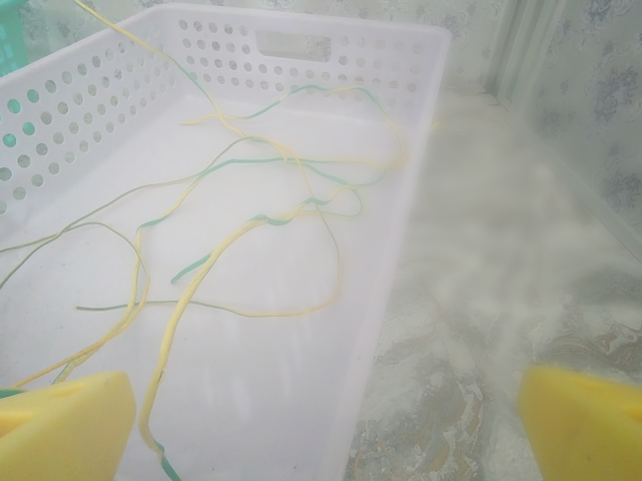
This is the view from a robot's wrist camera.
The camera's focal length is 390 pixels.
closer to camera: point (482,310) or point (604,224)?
point (482,310)
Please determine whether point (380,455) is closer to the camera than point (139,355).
Yes.
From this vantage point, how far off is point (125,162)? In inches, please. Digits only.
12.0
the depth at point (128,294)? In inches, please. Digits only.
8.6
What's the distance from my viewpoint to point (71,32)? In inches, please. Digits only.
14.5
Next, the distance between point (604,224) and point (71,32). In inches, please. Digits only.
18.9
